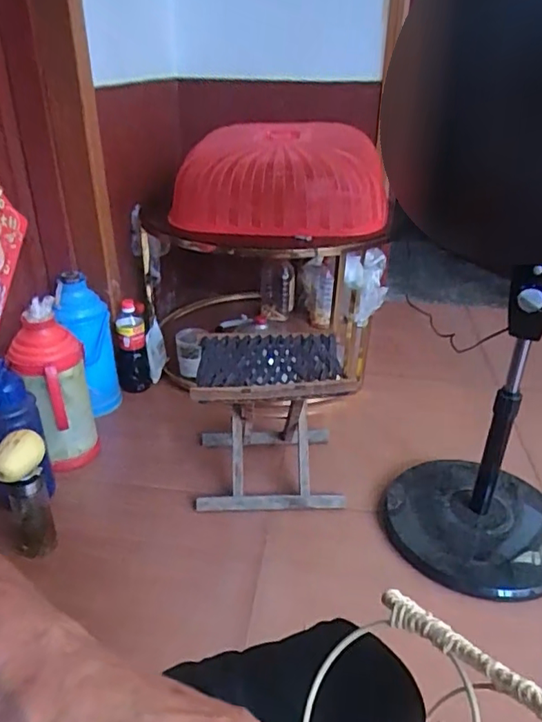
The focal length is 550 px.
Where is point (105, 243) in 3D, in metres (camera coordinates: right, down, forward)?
(-0.404, -0.287, 1.338)

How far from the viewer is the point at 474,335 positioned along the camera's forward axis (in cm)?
171.9

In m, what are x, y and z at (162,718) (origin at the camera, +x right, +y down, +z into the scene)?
(-0.036, 0.119, 0.182)

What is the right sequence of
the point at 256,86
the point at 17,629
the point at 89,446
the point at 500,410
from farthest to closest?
the point at 256,86 > the point at 89,446 > the point at 500,410 > the point at 17,629

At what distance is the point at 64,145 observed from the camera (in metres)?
1.176

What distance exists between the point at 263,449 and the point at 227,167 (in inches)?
25.55

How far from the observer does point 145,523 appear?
1120 mm

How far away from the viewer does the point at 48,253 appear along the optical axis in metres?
1.284

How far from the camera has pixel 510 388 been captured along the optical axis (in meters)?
0.958

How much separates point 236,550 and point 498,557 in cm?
52.0

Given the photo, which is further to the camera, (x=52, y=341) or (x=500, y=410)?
(x=52, y=341)

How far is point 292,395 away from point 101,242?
2.155 feet

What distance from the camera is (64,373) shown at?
3.712ft

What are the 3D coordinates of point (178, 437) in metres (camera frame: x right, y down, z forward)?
(-0.235, 0.193, 1.388)

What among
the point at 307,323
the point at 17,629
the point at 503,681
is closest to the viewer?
the point at 17,629

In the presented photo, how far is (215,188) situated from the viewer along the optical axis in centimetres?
123.7

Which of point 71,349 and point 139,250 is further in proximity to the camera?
point 139,250

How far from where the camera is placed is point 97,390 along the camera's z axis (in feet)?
4.448

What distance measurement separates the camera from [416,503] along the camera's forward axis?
1189mm

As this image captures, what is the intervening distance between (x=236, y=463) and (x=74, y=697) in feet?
3.191

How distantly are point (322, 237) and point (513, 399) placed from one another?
0.566 m

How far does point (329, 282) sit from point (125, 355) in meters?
0.735
